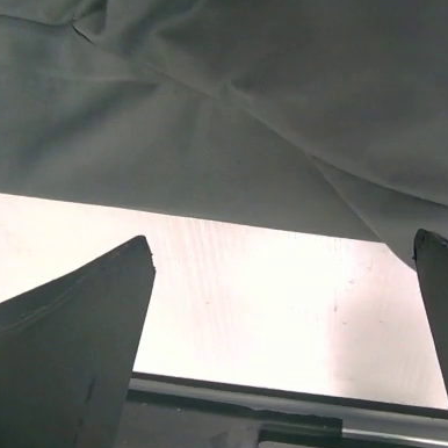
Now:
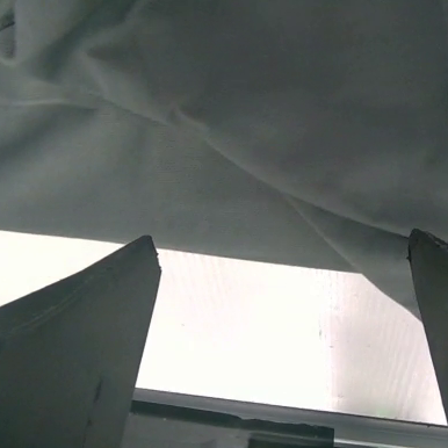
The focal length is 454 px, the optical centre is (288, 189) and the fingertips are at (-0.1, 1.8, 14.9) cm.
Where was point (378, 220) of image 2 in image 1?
[396, 183]
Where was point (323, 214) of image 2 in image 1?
[347, 178]
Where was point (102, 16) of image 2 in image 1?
[176, 3]
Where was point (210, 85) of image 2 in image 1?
[258, 64]
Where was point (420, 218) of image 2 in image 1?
[431, 183]
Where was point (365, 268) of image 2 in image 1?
[382, 233]
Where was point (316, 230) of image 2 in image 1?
[340, 195]
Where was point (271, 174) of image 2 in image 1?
[305, 141]
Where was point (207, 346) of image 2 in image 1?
[226, 326]
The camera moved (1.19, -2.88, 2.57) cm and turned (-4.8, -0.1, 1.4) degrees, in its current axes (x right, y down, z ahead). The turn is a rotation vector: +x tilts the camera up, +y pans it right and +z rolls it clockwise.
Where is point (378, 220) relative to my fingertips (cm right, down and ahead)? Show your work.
Same point in image 1: (396, 183)
Lens distortion: small
Without the rotation = (396, 183) rotated by (4.8, 0.1, -1.4) degrees = (397, 142)
Disparity in y = 142 - 220 = -78 px
Pixels from centre = 142 - 189 = -47 px
Depth = (focal length * move down - pixels from centre * move ahead) / disparity = (454 * (-2.88) - (-47) * 2.57) / (-78) = (-1307.52 - (-120.79)) / (-78) = -1186.73 / (-78) = 15.2 cm
Right of the camera = (x - centre x) * depth / focal length = (378 - 288) * 15.2 / 454 = 3.0 cm
Down from the camera = (y - centre y) * depth / focal length = (220 - 189) * 15.2 / 454 = 1.0 cm
Offset = (right, down, depth) - fingertips = (3.0, 1.0, 15.2) - (-0.1, 1.8, 14.9) = (3.1, -0.8, 0.3) cm
Between the fingers? maybe
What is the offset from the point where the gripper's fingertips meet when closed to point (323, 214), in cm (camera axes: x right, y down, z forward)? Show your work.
Same point in image 1: (347, 178)
Lens distortion: small
Without the rotation = (347, 178) rotated by (4.8, 0.1, -1.4) degrees = (347, 138)
Disparity in y = 138 - 214 = -76 px
Pixels from centre = 138 - 189 = -51 px
Depth = (focal length * move down - pixels from centre * move ahead) / disparity = (454 * (-2.88) - (-51) * 2.57) / (-76) = (-1307.52 - (-131.07)) / (-76) = -1176.45 / (-76) = 15.5 cm
Right of the camera = (x - centre x) * depth / focal length = (323 - 288) * 15.5 / 454 = 1.2 cm
Down from the camera = (y - centre y) * depth / focal length = (214 - 189) * 15.5 / 454 = 0.9 cm
Offset = (right, down, depth) - fingertips = (1.2, 0.9, 15.5) - (-0.1, 1.8, 14.9) = (1.3, -0.9, 0.6) cm
Between the fingers? maybe
